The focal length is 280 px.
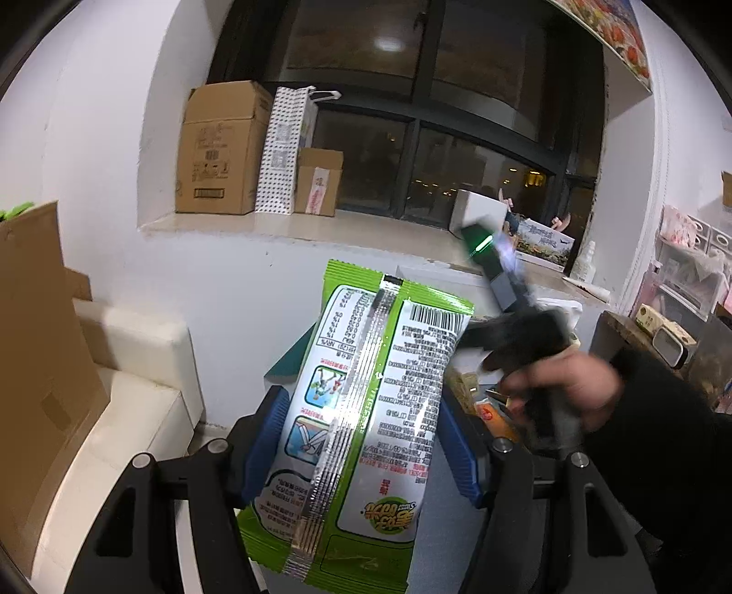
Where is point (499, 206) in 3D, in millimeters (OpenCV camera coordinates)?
(503, -401, 880)

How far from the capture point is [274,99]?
0.601 metres

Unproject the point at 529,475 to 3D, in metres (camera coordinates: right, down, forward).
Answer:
(0.046, 0.044, 0.058)

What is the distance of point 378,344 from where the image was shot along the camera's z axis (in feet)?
0.377

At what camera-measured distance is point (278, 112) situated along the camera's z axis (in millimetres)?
620

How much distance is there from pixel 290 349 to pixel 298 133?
608 mm

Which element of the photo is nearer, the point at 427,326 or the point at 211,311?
the point at 427,326

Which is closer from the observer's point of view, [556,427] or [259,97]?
[556,427]

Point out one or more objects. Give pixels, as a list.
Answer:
- cream sofa (115, 411)

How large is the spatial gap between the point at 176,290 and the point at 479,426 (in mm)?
729

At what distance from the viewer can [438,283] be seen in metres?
0.567

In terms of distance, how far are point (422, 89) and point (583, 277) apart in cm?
94.4

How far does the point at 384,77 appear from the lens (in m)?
0.816

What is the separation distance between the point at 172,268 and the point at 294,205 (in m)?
0.427

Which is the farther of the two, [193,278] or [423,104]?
[423,104]

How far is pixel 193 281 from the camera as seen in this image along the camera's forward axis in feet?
1.946

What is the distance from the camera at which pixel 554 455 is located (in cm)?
17.3

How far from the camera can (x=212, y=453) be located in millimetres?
66
